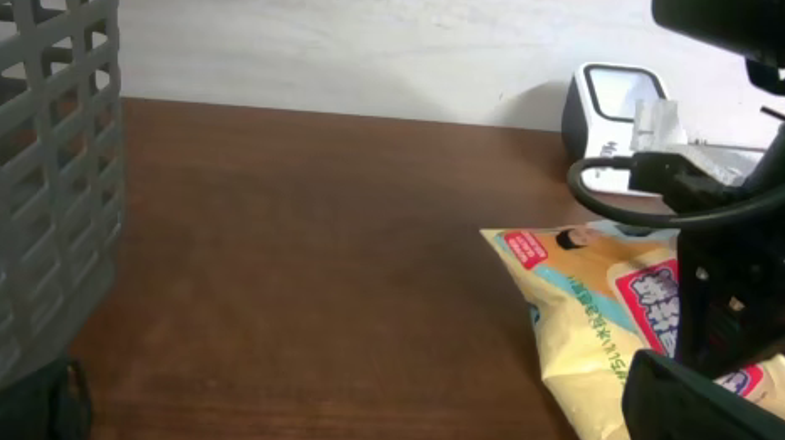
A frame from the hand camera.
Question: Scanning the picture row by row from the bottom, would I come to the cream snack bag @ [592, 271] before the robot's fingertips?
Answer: No.

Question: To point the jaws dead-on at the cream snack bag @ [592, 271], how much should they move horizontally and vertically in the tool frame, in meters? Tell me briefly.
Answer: Shift 0.135 m right and 0.110 m down.

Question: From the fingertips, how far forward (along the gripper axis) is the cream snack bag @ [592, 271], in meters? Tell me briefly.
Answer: The cream snack bag is 0.195 m ahead.

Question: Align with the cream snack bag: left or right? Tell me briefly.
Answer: Right, judging by the image.

